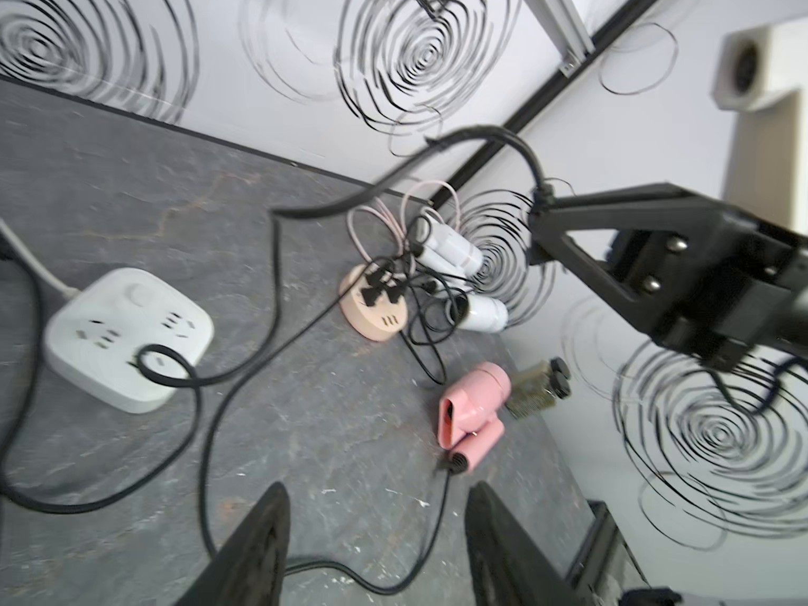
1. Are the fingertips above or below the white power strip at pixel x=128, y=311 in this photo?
below
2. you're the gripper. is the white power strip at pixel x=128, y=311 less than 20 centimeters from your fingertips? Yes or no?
no
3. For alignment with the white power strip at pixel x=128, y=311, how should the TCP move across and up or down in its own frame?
20.9 centimeters to the left, 5.9 centimeters down
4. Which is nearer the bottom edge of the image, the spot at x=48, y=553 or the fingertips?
the spot at x=48, y=553
